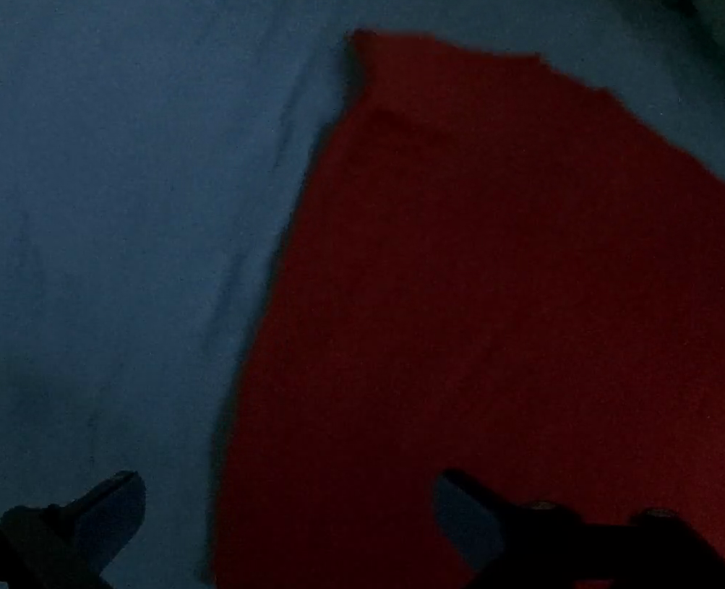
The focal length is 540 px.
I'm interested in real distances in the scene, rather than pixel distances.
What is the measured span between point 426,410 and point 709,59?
1.059 meters

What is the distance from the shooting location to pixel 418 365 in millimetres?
293

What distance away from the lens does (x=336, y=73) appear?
1.485 feet

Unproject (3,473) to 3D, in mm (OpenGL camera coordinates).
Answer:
(-171, -82, -207)

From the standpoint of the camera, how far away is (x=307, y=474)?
0.799 feet

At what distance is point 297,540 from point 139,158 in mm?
268

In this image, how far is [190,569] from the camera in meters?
0.207

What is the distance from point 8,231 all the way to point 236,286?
0.155 m

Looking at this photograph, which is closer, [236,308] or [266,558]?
[266,558]

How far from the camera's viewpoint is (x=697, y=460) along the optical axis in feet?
0.997

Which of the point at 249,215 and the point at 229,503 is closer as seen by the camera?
the point at 229,503

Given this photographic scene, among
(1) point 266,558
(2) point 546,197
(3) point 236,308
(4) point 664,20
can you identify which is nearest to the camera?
(1) point 266,558

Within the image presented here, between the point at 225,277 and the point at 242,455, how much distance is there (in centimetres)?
10.6

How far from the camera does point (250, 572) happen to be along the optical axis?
21.1 centimetres

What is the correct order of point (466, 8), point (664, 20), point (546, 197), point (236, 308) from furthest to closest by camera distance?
point (664, 20)
point (466, 8)
point (546, 197)
point (236, 308)

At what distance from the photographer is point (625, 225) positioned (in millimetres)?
420

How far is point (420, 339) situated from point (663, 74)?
2.281 ft

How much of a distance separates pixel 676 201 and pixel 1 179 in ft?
1.920

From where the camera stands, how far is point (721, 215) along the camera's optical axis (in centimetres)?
49.4

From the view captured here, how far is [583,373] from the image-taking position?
317 millimetres

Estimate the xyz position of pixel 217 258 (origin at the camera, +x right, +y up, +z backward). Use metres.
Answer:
(-0.084, 0.022, -0.308)

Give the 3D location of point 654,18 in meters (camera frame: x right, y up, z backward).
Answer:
(0.617, 0.589, -0.906)

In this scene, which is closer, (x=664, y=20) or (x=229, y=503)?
(x=229, y=503)
